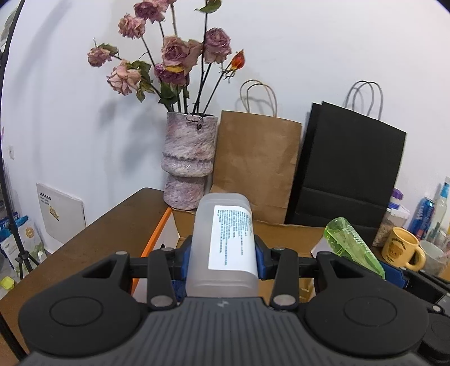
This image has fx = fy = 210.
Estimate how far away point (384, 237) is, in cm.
46.4
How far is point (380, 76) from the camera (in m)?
0.425
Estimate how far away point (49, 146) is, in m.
0.722
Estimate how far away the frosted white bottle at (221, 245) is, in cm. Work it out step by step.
Real size ≈ 3.8 cm
Edge pixels: (191, 245), (254, 245)
Apparent size = 254 − 191 = 63 px
Distance from the camera = focal length × real size / apparent size = 210 × 3.8 / 63 = 12.7 cm
